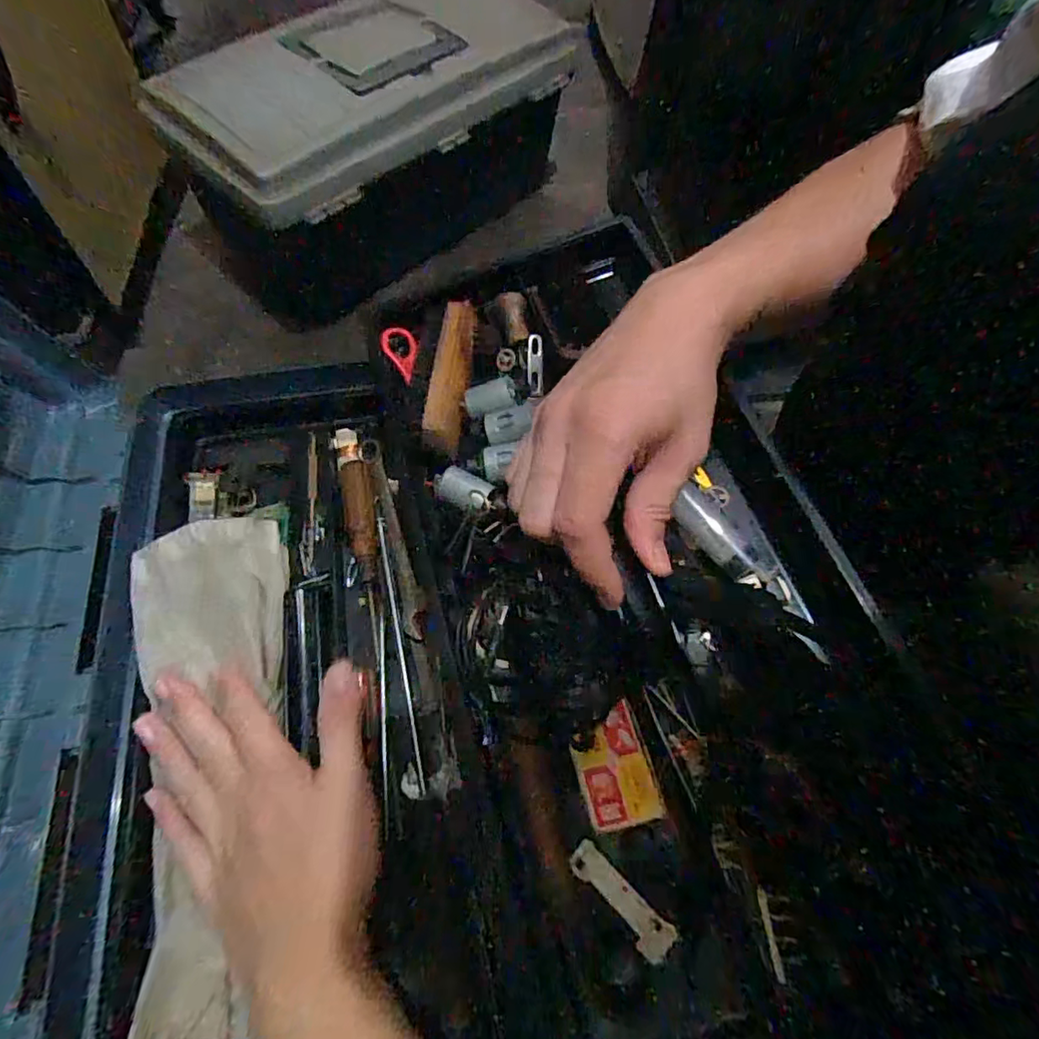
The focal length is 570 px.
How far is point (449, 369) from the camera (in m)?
0.358
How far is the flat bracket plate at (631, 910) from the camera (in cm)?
26.0
